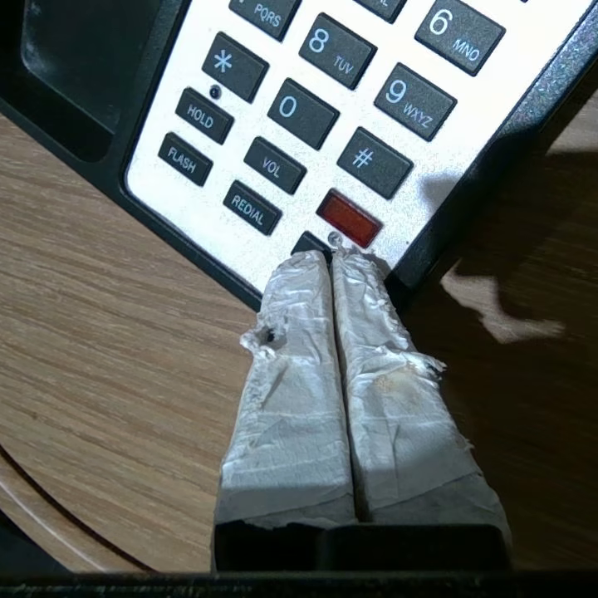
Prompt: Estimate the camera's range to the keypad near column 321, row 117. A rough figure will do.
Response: 0.11 meters

